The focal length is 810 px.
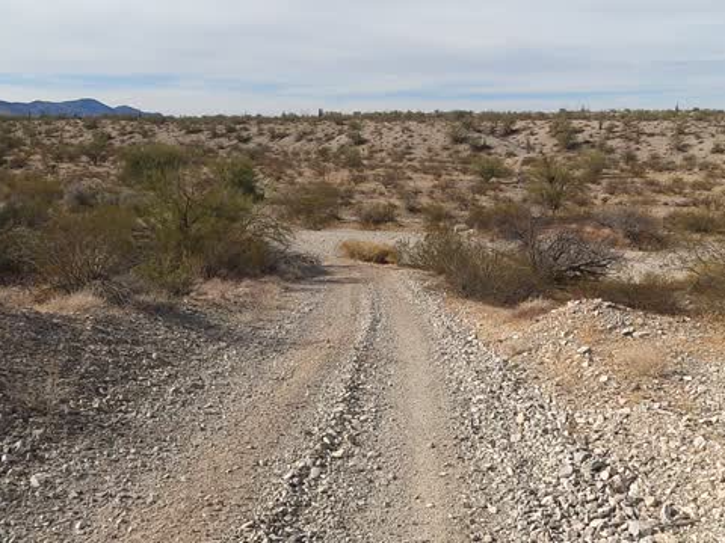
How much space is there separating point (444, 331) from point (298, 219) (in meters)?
21.4

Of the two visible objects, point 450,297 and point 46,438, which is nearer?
point 46,438

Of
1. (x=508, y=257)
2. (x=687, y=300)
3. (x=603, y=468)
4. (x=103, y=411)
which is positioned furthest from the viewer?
(x=508, y=257)

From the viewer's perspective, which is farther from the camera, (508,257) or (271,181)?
(271,181)

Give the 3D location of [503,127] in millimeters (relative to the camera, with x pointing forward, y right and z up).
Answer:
(68795, 12055, 12314)

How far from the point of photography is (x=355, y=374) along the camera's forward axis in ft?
35.0

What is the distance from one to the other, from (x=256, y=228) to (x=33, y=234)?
5609 millimetres

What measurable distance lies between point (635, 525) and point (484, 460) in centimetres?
179

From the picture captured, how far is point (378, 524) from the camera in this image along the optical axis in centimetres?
633

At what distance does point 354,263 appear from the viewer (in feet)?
77.0

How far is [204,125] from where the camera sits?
74.7m

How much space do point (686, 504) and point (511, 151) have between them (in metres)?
56.9

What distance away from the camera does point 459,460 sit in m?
7.70

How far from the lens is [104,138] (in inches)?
2445

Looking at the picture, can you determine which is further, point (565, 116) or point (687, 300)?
point (565, 116)

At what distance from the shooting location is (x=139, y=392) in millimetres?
9597

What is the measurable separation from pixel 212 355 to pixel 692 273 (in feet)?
29.9

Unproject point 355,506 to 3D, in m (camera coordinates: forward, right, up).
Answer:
(6.65, -0.05, -1.92)

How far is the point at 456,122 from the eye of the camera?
7059 cm

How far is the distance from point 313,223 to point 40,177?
13639 mm

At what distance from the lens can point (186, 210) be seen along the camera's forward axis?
19.3 m

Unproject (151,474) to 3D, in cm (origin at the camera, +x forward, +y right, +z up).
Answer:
(719, -184, -178)

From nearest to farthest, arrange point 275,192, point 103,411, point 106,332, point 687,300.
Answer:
point 103,411 → point 106,332 → point 687,300 → point 275,192
